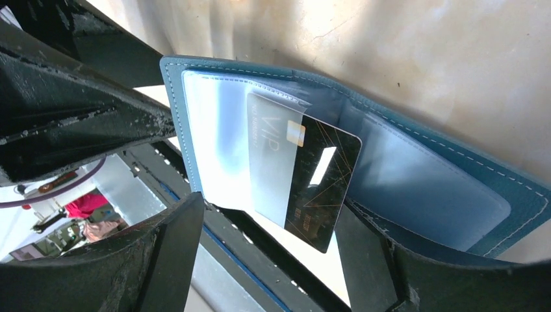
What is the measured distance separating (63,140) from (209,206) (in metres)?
0.176

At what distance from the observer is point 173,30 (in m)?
0.175

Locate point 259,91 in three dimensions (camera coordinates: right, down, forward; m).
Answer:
(-0.007, -0.026, 0.113)

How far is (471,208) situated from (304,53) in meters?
0.086

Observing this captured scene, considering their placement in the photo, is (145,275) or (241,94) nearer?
(145,275)

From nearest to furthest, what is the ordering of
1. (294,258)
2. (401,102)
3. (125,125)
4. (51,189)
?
(401,102), (125,125), (294,258), (51,189)

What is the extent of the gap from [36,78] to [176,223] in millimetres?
83

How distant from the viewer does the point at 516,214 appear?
90mm

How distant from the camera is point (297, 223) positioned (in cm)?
14.2

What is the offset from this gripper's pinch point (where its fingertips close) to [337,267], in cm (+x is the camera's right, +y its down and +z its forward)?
(4.6, 5.4, 4.3)

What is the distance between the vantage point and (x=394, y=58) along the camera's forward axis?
0.315ft

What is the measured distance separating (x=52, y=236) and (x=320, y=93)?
12.762 feet

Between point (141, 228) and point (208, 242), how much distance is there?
26.9 centimetres

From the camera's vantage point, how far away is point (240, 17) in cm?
13.3

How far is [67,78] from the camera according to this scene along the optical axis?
115 mm

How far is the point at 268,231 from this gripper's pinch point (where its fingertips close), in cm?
9.6

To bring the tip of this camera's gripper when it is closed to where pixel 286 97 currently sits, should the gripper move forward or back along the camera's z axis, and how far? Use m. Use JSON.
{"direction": "back", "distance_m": 0.039}

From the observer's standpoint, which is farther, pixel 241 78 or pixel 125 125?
pixel 125 125

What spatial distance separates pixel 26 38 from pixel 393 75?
139 mm

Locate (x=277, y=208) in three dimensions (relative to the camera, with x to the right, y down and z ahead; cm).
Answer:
(0.1, 2.6, 14.5)

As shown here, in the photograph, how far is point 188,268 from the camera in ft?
0.392

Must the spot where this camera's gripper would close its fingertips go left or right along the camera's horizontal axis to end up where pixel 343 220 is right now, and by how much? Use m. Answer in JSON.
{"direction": "right", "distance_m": 0.035}

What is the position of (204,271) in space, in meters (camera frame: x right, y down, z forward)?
(-0.116, 0.185, 0.456)

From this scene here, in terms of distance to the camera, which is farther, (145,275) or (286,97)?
(286,97)

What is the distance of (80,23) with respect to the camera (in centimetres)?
15.8

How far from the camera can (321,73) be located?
0.119m

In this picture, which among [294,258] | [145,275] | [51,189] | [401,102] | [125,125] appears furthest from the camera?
[51,189]
